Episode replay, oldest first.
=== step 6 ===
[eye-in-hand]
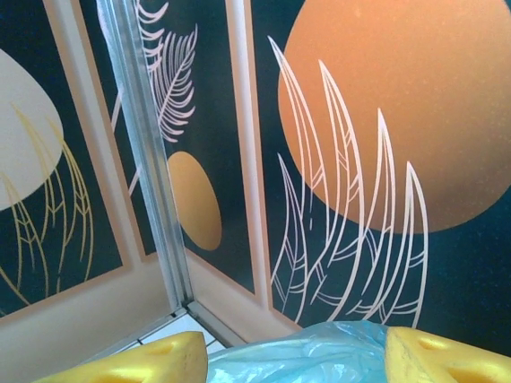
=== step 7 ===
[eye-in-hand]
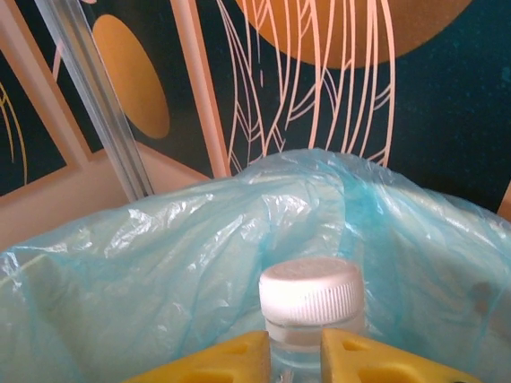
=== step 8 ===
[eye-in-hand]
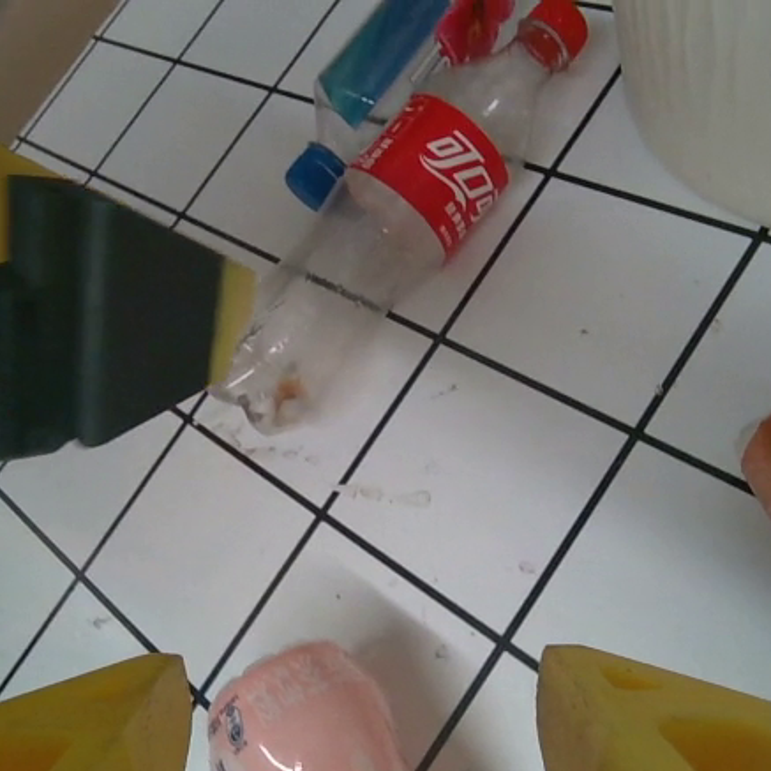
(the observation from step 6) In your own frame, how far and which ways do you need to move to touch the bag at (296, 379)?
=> 0 cm to the right; 12 cm down; 8 cm forward
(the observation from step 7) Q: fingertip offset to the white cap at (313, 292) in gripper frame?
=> 1 cm to the right; 1 cm up; 1 cm forward
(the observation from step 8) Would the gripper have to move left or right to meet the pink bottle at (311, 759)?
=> left
